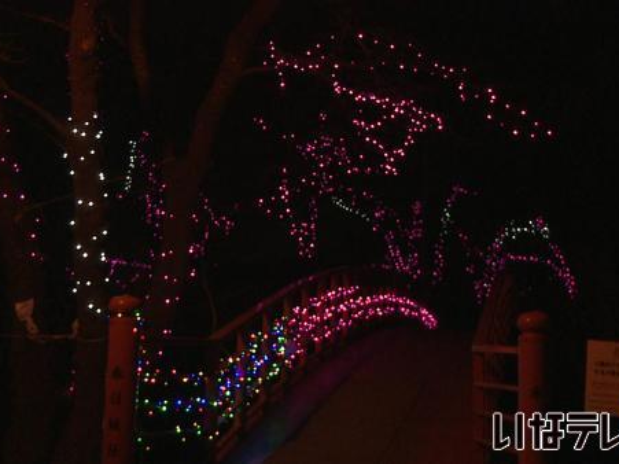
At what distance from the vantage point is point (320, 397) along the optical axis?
1008cm

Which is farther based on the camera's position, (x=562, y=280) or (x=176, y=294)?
(x=562, y=280)

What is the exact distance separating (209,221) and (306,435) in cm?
548

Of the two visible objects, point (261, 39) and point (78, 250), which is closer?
point (78, 250)

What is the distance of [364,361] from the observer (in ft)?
38.0

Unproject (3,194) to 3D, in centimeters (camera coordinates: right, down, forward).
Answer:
(-289, -36, 901)

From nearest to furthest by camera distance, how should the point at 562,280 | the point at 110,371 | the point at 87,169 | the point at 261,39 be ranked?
the point at 110,371 → the point at 87,169 → the point at 261,39 → the point at 562,280

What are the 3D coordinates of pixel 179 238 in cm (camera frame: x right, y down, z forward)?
(-128, 6, 937)

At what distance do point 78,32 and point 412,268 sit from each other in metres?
10.9

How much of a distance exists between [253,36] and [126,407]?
4.64 m

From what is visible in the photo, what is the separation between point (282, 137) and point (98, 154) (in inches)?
213

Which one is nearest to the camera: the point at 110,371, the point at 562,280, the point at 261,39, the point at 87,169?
the point at 110,371

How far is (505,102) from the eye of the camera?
503 inches

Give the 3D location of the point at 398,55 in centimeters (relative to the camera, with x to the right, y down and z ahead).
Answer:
(96, -190, 1030)

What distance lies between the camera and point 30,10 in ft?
35.4

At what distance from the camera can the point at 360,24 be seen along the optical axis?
36.0ft

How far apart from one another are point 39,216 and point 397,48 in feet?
15.2

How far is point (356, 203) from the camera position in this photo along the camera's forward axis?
17257mm

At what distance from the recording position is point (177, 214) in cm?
937

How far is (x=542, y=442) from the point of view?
5937mm

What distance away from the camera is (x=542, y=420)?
5.93 meters

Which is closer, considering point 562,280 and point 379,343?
point 379,343

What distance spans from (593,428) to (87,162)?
4.89 meters
